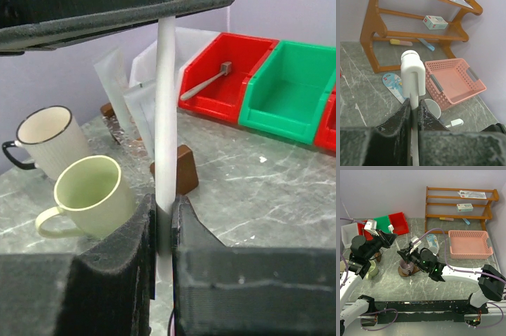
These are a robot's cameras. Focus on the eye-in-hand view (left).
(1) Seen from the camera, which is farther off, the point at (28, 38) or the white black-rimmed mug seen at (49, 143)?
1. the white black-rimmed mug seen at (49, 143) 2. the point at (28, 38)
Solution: 1. the white black-rimmed mug seen at (49, 143)
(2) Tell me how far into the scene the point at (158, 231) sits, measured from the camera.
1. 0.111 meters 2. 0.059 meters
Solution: 1. 0.111 meters
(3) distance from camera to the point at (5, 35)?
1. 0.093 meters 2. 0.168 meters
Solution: 1. 0.093 meters
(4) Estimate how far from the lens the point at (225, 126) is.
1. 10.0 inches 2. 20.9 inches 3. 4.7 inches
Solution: 2. 20.9 inches
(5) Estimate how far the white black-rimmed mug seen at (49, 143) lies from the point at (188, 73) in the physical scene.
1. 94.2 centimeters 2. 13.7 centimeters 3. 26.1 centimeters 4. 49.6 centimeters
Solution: 3. 26.1 centimeters
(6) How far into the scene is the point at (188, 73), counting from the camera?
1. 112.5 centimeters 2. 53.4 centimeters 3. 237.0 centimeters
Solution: 2. 53.4 centimeters
